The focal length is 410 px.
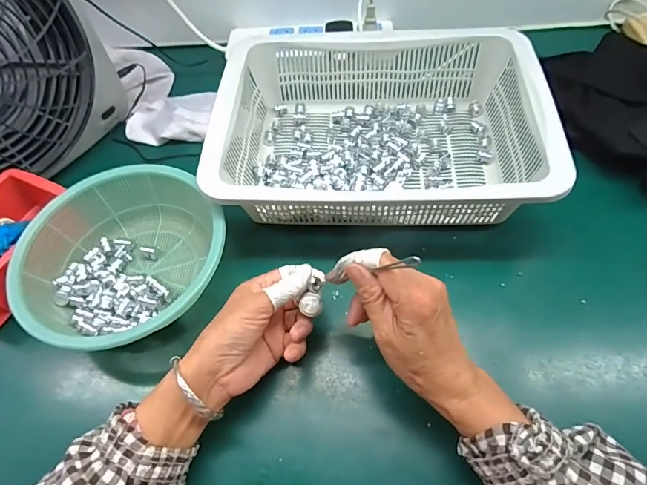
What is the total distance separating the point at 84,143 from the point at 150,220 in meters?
0.17

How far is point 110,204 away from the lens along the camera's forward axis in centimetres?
43.9

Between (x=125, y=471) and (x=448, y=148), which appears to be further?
(x=448, y=148)

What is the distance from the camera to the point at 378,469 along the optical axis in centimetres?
31.4

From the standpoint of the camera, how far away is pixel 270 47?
19.01 inches

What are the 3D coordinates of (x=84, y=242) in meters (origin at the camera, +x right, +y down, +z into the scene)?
(-0.253, 0.000, 0.435)

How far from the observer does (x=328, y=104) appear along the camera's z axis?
0.53 meters

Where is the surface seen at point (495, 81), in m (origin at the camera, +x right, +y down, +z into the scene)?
(0.202, -0.189, 0.484)

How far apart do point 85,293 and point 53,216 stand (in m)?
0.08

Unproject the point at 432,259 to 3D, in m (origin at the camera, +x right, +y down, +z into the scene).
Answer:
(0.110, 0.017, 0.415)

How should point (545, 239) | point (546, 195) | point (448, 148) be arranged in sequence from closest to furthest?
point (546, 195), point (545, 239), point (448, 148)

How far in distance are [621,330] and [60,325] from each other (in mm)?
493

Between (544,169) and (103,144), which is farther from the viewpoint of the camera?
(103,144)

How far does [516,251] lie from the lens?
41.3 cm

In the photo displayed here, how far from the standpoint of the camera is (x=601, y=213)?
1.413 ft

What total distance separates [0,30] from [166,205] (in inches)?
8.77

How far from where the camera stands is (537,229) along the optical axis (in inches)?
16.65

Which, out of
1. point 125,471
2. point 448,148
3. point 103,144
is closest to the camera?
point 125,471

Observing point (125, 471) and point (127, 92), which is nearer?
point (125, 471)

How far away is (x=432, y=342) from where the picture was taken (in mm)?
267

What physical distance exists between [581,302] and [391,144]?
25.5 cm

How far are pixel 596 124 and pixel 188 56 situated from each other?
21.30 inches

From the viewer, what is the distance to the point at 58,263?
41.0 centimetres
